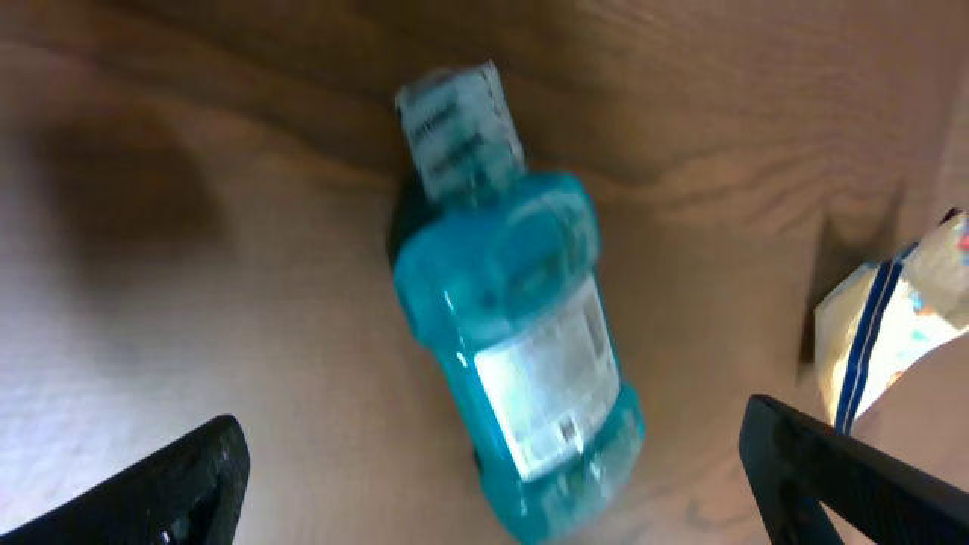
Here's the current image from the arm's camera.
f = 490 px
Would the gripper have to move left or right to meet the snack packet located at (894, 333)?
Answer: Right.
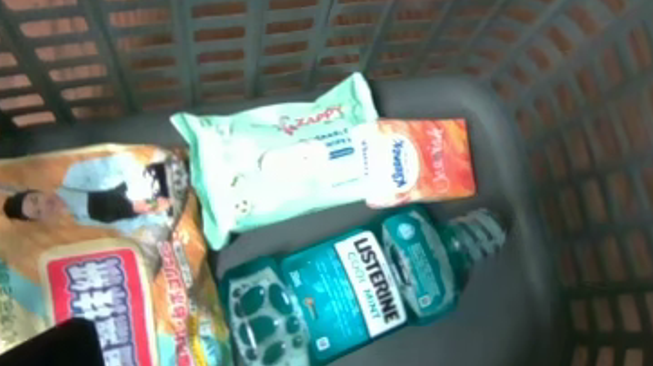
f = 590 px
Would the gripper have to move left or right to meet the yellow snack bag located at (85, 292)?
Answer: Left.
